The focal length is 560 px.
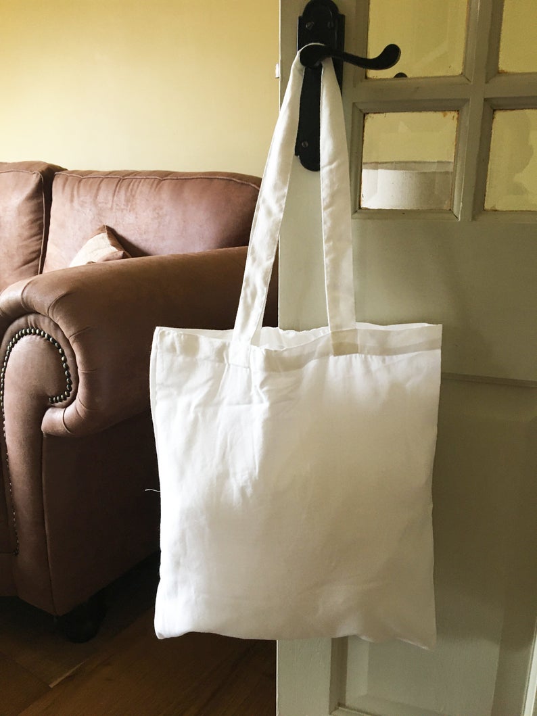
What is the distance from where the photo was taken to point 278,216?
0.59 metres

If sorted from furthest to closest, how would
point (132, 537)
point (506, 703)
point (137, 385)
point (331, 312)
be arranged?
point (132, 537)
point (137, 385)
point (506, 703)
point (331, 312)

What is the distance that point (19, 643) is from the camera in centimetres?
105

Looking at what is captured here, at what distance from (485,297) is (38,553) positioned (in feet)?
2.73

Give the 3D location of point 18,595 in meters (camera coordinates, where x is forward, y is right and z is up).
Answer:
(1.03, -0.46, -0.44)

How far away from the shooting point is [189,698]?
36.8 inches

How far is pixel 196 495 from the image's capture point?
59cm

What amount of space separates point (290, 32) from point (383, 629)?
0.65m

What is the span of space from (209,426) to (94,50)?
6.00 feet

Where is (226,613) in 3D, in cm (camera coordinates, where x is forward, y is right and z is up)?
(61, -4, -28)

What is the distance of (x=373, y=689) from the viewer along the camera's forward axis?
76 centimetres

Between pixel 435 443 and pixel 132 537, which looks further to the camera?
pixel 132 537

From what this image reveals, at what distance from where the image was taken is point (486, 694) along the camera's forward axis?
71cm

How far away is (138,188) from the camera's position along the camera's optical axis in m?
1.58

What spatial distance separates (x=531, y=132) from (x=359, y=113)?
6.9 inches

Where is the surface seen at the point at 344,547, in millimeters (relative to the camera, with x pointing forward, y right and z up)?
(582, 79, -196)

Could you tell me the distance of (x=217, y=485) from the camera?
0.58 meters

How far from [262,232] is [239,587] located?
1.23 feet

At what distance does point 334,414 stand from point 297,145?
29 cm

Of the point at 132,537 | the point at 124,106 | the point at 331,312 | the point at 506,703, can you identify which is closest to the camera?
the point at 331,312

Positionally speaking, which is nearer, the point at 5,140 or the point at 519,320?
the point at 519,320

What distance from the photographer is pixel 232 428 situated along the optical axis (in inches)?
22.9

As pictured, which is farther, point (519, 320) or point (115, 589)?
point (115, 589)
